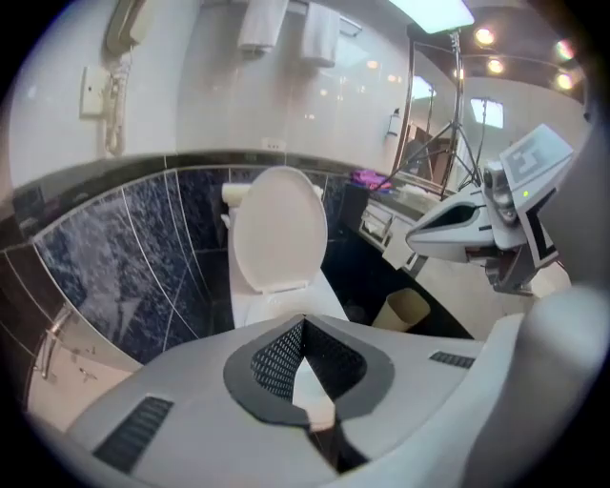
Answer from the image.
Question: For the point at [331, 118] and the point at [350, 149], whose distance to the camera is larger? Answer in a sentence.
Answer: The point at [350, 149] is the more distant one.

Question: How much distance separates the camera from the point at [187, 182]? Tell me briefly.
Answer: Roughly 489 mm from the viewpoint.

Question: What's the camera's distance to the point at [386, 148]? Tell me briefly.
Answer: Depth: 703 mm.

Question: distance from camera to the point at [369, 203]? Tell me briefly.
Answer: 620 mm or so.

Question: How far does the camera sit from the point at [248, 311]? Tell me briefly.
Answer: Somewhere near 469 mm.

